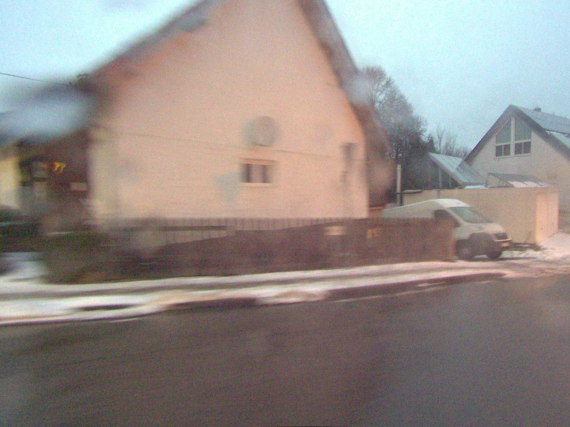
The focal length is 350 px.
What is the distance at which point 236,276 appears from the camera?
767 cm

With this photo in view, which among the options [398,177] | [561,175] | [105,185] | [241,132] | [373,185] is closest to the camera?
[105,185]

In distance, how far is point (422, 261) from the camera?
9.53 m

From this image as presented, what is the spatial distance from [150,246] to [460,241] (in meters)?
10.2

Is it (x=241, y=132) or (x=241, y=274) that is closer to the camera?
(x=241, y=274)

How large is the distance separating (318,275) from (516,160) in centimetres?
3158

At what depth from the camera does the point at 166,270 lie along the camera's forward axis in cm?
796

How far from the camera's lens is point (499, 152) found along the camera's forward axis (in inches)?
1280

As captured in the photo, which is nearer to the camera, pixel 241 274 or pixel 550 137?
pixel 241 274

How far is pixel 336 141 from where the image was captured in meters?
12.9

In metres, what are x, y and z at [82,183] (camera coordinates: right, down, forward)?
(-4.66, -0.67, 8.46)

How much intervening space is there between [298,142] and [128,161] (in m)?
5.44

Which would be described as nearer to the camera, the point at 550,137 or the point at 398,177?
the point at 398,177

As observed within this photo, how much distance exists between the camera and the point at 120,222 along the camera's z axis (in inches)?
295

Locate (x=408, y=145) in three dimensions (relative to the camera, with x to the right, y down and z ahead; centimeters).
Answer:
(765, -402, 2124)

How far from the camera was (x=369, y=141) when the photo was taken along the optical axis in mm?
14557

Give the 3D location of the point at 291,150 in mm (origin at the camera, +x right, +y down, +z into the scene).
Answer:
(207, -1908, 11054)

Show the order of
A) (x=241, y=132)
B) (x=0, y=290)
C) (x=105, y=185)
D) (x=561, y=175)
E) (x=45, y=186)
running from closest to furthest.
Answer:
(x=0, y=290)
(x=105, y=185)
(x=241, y=132)
(x=45, y=186)
(x=561, y=175)

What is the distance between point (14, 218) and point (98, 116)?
132 inches

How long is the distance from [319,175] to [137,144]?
6.20 m

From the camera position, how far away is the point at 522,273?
352 inches

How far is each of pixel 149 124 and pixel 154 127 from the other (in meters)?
0.12

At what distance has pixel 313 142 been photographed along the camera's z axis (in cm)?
1198
